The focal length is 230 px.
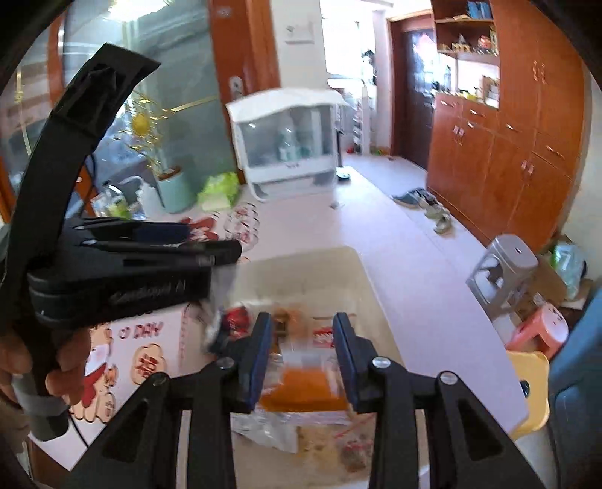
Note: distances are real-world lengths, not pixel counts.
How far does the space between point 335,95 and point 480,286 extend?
54.18 inches

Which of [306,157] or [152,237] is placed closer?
[152,237]

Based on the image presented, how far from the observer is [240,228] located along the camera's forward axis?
0.55 m

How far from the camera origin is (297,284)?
367 millimetres

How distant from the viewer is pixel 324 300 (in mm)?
366

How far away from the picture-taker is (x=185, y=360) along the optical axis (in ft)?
0.73

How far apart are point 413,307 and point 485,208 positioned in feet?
5.30

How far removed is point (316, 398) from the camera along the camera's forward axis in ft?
0.30

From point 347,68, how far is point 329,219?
3.12 metres

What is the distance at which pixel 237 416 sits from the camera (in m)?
0.19

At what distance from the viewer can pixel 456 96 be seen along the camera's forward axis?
1.16 metres

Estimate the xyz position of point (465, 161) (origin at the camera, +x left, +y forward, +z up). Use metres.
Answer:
(-1.304, 1.365, 0.771)

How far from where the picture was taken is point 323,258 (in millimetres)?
344

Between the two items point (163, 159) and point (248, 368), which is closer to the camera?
point (248, 368)

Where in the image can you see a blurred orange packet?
(301,388)

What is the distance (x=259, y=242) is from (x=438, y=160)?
6.465 ft

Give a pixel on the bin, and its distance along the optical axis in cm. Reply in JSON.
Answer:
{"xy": [320, 256], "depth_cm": 33.9}

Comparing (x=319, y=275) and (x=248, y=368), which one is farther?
(x=319, y=275)

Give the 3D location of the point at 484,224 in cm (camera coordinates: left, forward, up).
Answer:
(-141.3, 135.9, 26.8)
